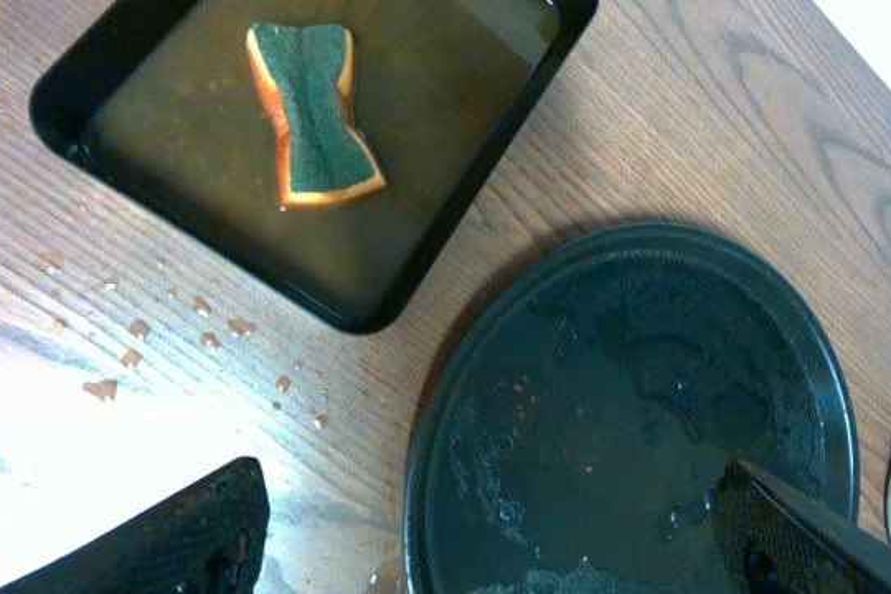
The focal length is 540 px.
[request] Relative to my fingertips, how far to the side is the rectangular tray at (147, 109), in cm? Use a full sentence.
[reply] Lining my fingers up with the rectangular tray at (147, 109) takes a sideways move of 17.7 cm left.
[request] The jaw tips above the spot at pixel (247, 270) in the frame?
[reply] No.
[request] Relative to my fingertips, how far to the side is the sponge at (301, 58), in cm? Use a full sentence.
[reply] Lining my fingers up with the sponge at (301, 58) takes a sideways move of 9.7 cm left.
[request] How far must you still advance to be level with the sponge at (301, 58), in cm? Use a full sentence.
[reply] The along-axis distance from the fingertips to the sponge at (301, 58) works out to 23.0 cm.
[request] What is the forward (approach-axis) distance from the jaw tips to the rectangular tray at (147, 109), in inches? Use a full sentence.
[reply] Moving straight along its axis, the tool tip reaches the level of the rectangular tray at (147, 109) after 8.6 in.
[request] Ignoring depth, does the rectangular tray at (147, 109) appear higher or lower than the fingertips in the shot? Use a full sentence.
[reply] In the shot, the rectangular tray at (147, 109) appears higher than the fingertips.
